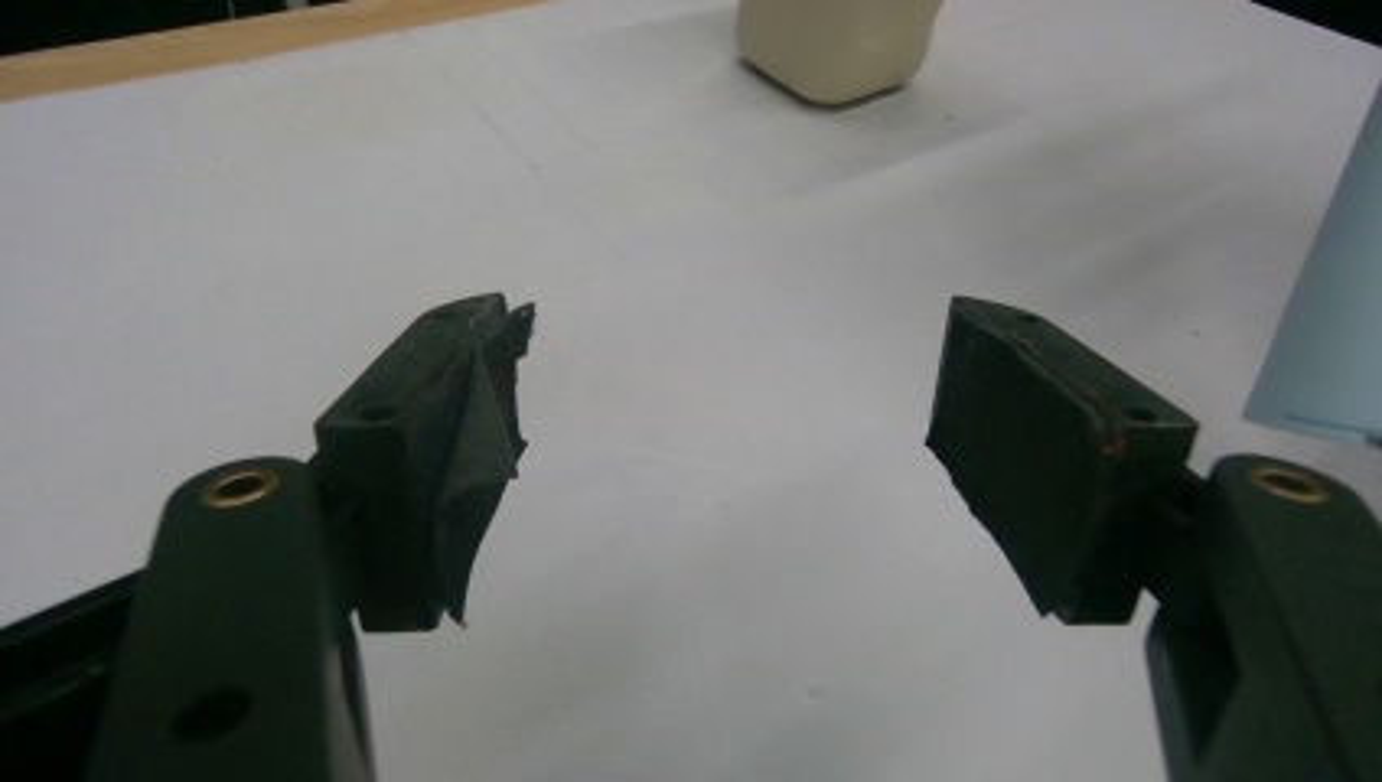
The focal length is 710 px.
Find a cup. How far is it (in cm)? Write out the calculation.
Position in the image: (839, 43)
Edge pixels: (741, 53), (924, 53)
Span in pixels = 924 − 741 = 183 px
True span ≈ 9.1 cm
Depth = focal length × true span / span in pixels = 710 × 9.1 / 183 = 35.3 cm
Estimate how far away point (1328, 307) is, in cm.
14.8
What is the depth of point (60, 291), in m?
0.24
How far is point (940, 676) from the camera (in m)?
0.17
